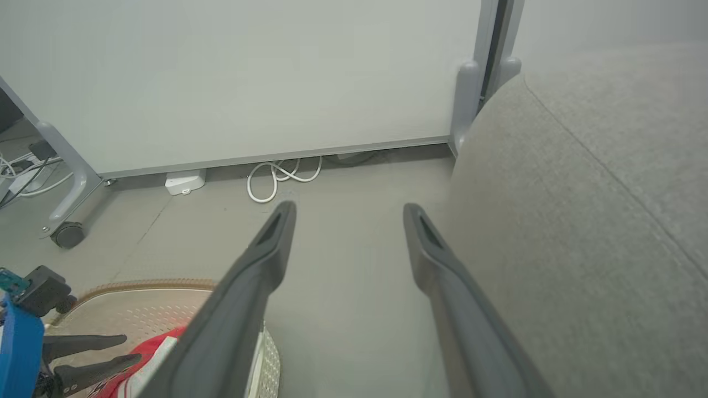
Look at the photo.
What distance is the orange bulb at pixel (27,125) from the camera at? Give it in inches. I can't spot any orange bulb.
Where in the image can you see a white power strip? (186,182)
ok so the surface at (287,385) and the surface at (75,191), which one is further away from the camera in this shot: Out of the surface at (287,385) and the surface at (75,191), the one further from the camera is the surface at (75,191).
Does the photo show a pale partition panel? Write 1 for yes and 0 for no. 1
